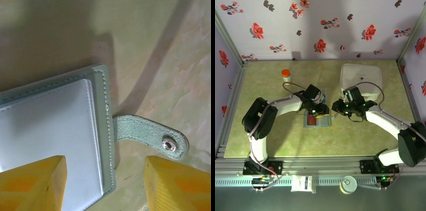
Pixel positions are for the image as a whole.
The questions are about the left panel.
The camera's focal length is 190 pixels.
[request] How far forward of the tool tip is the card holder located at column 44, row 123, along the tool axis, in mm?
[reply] 7 millimeters
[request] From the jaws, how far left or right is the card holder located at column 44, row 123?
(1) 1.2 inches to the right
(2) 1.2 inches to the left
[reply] 2
